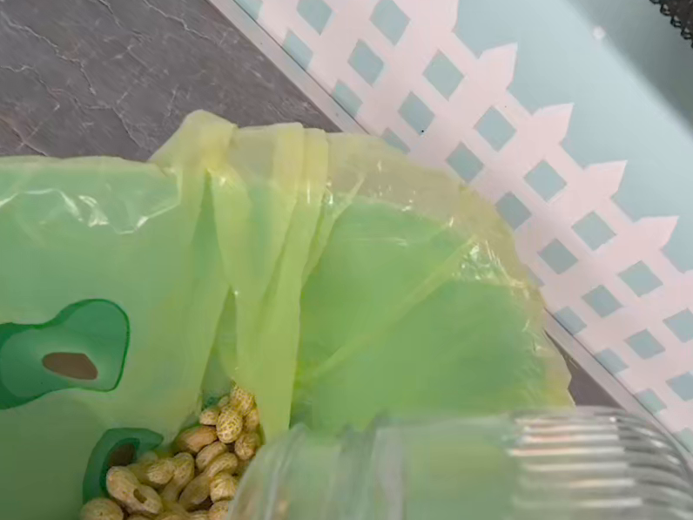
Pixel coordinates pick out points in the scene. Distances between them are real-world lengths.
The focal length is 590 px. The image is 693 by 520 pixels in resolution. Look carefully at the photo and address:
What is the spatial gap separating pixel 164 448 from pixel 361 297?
129mm

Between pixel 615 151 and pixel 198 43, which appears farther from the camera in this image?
pixel 198 43

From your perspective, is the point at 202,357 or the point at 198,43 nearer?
the point at 202,357

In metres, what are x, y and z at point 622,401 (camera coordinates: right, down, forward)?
(0.285, 0.136, 0.551)

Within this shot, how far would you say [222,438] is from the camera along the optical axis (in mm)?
310

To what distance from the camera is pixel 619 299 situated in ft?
1.663

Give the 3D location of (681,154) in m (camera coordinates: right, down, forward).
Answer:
(0.254, -0.075, 0.402)

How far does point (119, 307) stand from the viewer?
19.4cm

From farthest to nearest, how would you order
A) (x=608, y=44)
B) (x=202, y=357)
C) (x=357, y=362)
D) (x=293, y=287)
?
(x=608, y=44) → (x=357, y=362) → (x=202, y=357) → (x=293, y=287)

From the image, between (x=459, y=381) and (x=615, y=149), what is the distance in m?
0.296

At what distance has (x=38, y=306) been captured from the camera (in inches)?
7.29

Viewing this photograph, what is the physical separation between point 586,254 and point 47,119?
42.7 centimetres

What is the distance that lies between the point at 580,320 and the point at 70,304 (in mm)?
478

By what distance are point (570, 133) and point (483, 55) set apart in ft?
0.299

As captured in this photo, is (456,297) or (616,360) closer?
(456,297)

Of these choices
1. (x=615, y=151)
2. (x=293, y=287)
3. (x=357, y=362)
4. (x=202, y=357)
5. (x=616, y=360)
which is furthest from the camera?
(x=616, y=360)

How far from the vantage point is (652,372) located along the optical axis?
52.8cm

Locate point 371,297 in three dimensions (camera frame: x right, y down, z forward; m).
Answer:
(0.012, 0.014, 0.239)

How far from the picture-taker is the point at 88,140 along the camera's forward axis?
46.2 centimetres

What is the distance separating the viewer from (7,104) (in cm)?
45.2

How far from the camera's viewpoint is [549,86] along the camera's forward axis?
0.440 m

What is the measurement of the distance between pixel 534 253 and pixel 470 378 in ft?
1.146

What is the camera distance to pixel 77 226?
0.170 m
